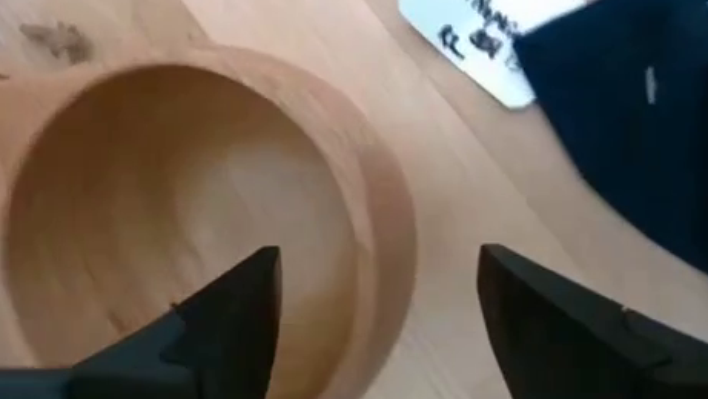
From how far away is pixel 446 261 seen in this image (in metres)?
0.151

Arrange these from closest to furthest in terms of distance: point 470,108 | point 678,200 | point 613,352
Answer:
point 613,352 < point 678,200 < point 470,108

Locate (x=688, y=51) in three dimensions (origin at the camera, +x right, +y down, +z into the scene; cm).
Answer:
(7.3, -3.2, 11.0)

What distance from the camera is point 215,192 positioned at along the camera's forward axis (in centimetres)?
15.5

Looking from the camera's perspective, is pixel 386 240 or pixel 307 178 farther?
pixel 307 178

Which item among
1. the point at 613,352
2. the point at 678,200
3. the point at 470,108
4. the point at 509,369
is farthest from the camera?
the point at 470,108

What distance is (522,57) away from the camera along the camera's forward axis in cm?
13.8

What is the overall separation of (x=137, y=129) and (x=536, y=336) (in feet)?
0.333

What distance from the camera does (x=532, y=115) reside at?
14.2 cm

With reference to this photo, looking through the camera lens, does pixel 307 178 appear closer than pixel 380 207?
No

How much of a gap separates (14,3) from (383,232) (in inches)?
7.09

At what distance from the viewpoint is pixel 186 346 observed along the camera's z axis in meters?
0.062

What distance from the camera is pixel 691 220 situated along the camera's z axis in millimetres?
126

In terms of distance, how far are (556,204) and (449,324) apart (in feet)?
0.154

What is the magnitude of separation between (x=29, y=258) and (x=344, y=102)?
9.3cm

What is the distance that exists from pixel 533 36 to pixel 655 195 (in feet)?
0.170

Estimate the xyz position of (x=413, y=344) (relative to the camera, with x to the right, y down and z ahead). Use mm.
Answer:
(18, 44, 154)

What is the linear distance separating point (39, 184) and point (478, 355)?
0.411 feet

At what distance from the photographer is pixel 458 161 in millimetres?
149

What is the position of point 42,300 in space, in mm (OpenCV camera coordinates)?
(-70, 23, 109)

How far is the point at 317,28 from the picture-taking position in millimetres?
156

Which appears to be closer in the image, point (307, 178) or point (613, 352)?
point (613, 352)

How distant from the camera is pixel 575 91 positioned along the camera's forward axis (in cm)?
13.0
